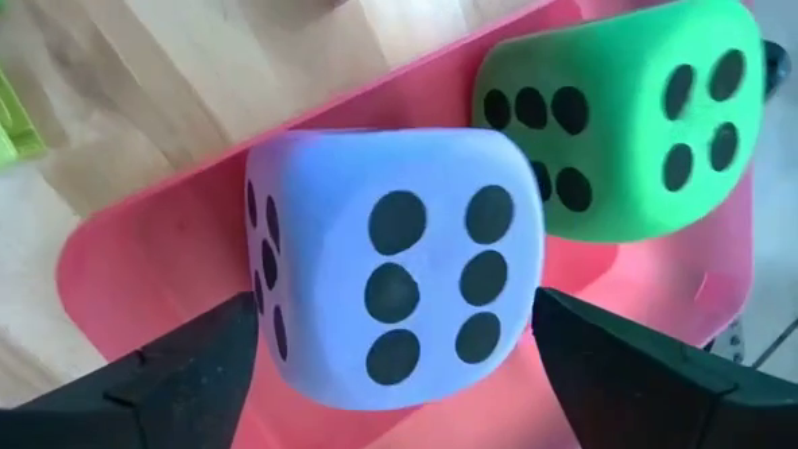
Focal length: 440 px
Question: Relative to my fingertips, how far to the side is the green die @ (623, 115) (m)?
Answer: right by 0.069

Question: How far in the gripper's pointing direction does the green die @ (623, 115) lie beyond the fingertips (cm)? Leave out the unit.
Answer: 4.3

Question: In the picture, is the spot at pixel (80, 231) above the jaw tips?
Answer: yes

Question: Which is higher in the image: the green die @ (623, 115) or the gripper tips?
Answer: the green die @ (623, 115)

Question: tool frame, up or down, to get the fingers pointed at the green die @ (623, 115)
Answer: up

